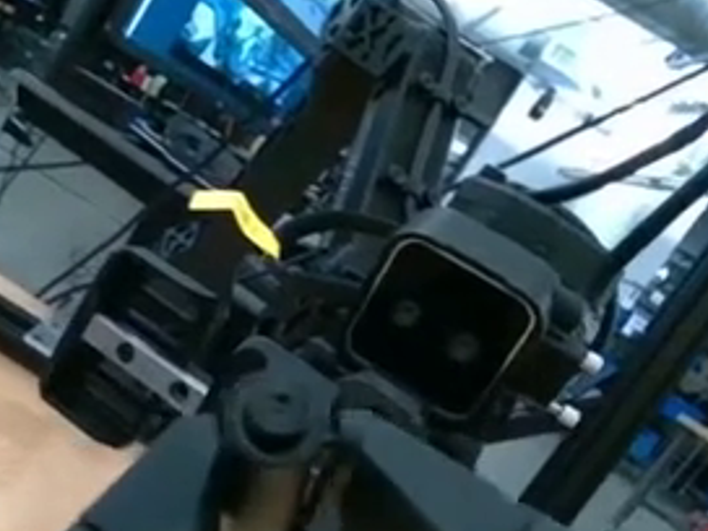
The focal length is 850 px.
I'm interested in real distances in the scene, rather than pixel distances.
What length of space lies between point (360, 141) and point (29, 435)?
1.078 ft

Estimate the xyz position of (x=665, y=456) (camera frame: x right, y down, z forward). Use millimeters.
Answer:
(1744, 1106, 5212)

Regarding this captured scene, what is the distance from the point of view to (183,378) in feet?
0.799

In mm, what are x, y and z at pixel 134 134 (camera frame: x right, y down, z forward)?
(-362, -217, 1352)

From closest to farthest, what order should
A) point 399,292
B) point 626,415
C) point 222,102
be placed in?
point 399,292
point 626,415
point 222,102

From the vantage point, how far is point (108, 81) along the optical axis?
137.2cm

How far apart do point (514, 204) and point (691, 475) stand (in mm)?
5248

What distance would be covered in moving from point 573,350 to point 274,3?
1360 millimetres

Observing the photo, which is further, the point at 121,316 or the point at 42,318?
the point at 42,318

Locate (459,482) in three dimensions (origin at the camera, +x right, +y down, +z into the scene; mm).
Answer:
(10, 21, 83)

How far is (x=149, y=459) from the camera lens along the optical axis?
0.086m

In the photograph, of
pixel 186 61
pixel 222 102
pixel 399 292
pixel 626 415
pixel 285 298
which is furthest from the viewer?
pixel 222 102

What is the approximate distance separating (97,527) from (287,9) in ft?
5.100

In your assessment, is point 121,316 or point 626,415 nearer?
point 121,316

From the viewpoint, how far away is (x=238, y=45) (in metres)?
1.480

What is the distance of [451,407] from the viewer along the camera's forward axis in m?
0.254

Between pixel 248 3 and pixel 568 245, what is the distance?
1.253 m

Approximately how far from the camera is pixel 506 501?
8.0 centimetres

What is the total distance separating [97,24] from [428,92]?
101.1 centimetres

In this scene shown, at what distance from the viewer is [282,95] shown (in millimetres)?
1671

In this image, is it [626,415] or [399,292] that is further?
[626,415]

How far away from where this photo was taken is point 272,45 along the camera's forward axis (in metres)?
1.561

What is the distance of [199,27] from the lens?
4.517 ft
